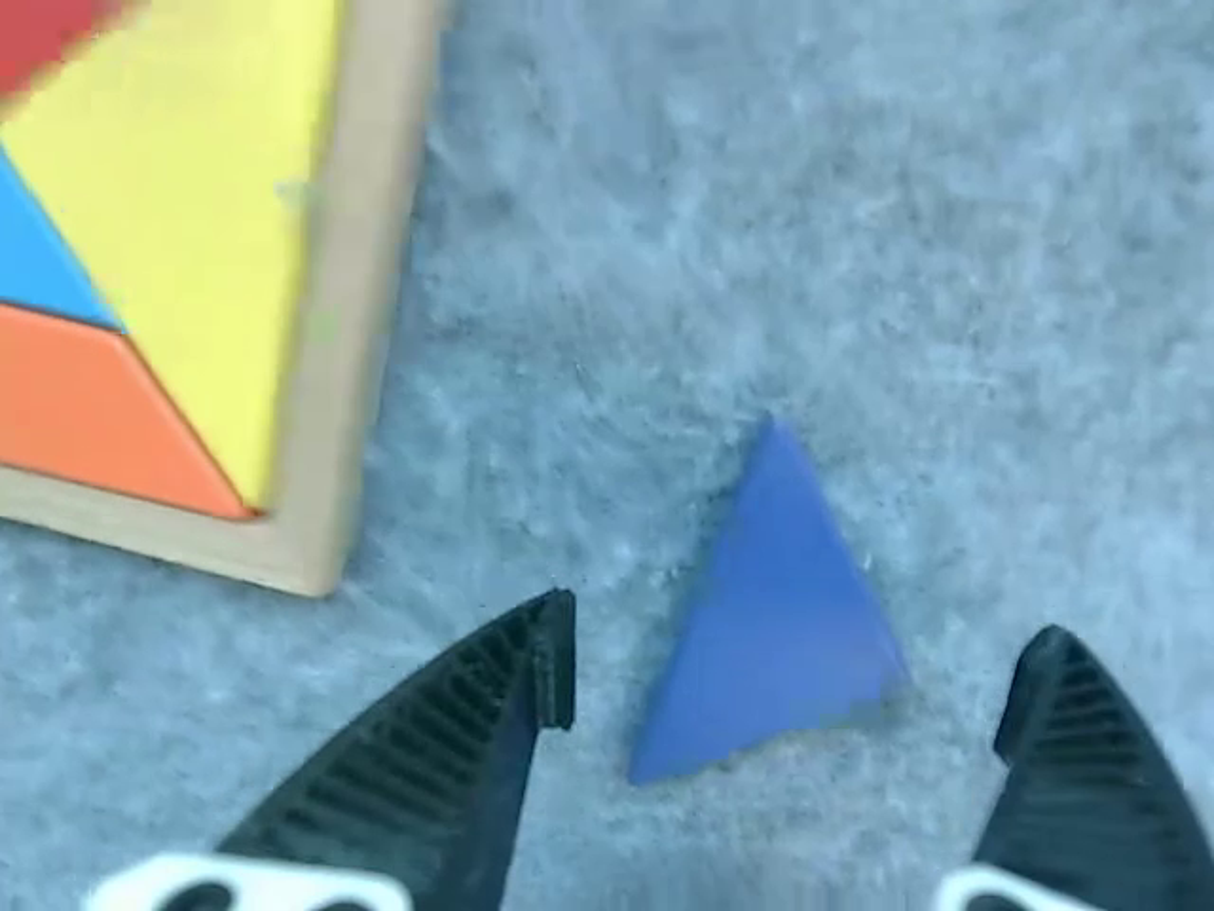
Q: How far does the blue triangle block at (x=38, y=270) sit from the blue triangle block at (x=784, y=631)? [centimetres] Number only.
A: 12.3
